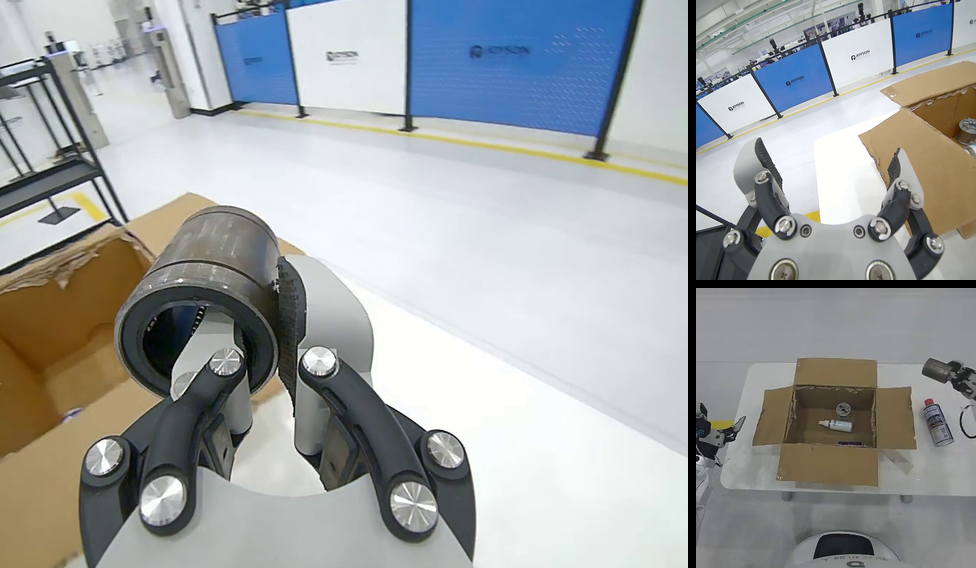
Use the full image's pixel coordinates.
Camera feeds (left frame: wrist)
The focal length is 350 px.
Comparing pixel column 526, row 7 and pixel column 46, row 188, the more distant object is pixel column 526, row 7.
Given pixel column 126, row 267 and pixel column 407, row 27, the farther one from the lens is pixel column 407, row 27.
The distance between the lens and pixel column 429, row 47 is 2.55 m.
